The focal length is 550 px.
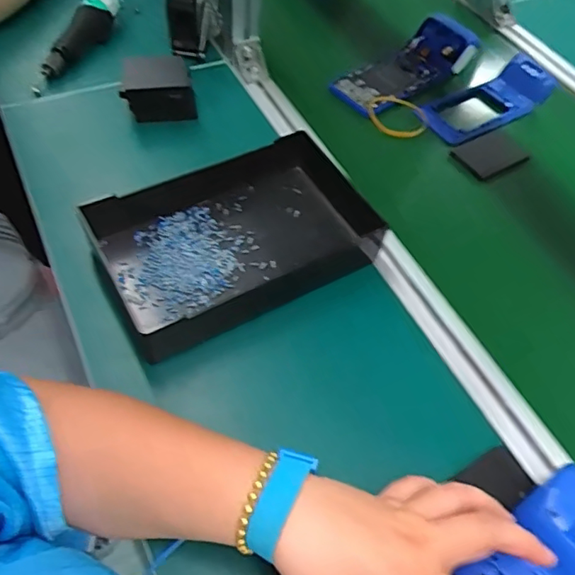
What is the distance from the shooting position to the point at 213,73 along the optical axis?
28.27 inches

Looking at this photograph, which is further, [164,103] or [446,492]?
[164,103]

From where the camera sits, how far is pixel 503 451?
457mm

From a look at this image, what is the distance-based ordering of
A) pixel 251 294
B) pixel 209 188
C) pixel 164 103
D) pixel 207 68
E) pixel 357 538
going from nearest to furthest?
pixel 357 538 → pixel 251 294 → pixel 209 188 → pixel 164 103 → pixel 207 68

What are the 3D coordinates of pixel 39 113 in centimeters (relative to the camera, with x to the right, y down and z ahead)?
(-29.9, -20.9, 65.8)

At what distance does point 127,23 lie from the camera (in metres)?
0.750

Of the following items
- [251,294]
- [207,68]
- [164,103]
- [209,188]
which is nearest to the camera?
[251,294]

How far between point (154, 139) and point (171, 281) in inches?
9.04

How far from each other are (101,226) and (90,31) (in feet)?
1.192

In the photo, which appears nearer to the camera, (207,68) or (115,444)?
(115,444)

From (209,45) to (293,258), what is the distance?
344 mm

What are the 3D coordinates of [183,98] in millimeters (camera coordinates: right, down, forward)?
(-122, -222, 640)

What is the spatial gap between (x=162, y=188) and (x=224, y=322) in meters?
0.157

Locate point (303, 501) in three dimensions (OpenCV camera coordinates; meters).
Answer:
(0.010, 0.130, 0.333)

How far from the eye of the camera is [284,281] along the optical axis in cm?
48.6

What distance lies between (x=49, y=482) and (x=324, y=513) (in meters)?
0.178

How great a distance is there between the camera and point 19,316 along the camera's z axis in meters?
1.317

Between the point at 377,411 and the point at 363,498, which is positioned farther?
the point at 377,411

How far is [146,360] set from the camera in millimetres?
479

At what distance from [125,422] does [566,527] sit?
308 millimetres

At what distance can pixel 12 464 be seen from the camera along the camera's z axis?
34.3 cm

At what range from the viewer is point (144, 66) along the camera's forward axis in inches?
25.77

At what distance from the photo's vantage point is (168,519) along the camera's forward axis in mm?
352
